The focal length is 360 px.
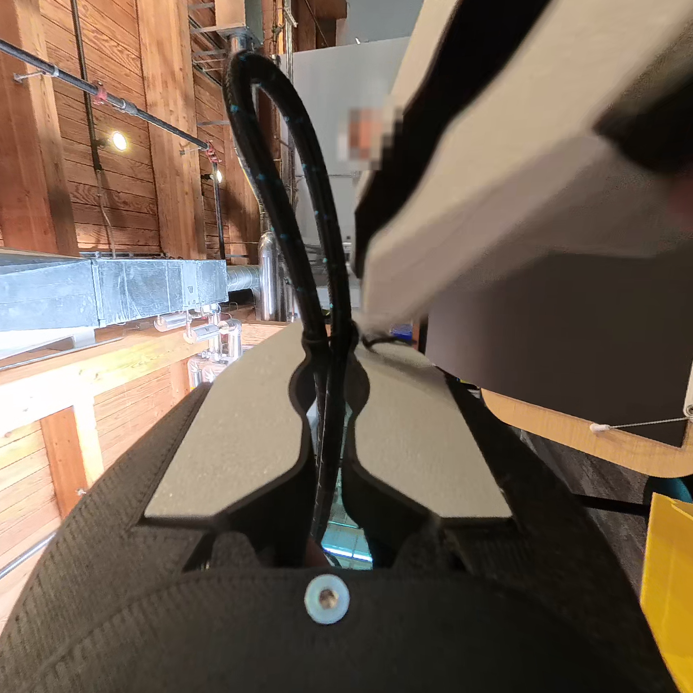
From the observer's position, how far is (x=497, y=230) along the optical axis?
0.06m

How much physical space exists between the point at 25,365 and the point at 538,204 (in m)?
2.35

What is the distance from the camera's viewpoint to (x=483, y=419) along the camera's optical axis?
8.4 centimetres

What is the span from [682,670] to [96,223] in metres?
3.28

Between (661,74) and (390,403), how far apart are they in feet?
0.22

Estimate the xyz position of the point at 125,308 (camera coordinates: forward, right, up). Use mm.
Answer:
(1791, -1126, 189)

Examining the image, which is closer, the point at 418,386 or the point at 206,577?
the point at 206,577

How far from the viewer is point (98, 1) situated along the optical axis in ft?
7.92

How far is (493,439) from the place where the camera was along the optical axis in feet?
0.26

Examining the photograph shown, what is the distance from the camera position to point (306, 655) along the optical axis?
4.4cm

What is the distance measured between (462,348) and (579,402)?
19.1 cm

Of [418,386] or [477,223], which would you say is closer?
[477,223]

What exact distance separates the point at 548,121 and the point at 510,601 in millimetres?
64

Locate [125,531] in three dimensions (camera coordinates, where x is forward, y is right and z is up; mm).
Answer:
(59, -37, -31)

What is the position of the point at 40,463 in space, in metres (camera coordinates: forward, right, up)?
(2.232, -1.973, -0.760)

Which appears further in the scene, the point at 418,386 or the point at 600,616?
the point at 418,386

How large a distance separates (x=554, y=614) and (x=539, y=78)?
0.07m

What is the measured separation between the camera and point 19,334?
1304mm

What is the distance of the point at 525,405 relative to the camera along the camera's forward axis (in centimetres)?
46.7

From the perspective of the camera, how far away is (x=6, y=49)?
1411mm

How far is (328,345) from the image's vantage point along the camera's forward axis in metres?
0.11
